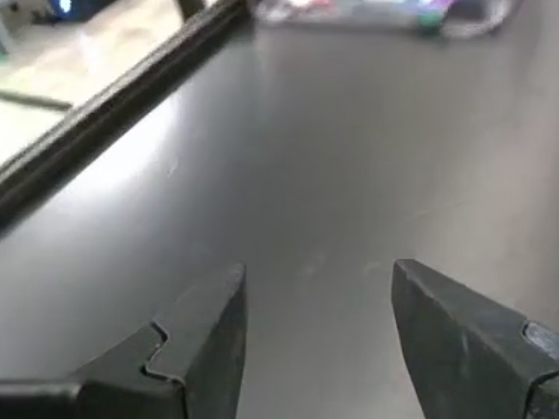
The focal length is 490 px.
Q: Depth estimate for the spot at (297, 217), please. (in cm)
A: The spot at (297, 217) sits about 26.0 centimeters away.
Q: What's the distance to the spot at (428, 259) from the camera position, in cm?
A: About 22.3 centimeters.
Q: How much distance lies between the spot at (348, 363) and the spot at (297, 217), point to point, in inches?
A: About 3.4 inches, straight-line.
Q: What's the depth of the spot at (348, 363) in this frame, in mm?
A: Depth: 196 millimeters.
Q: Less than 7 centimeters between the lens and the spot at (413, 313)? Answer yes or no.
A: No
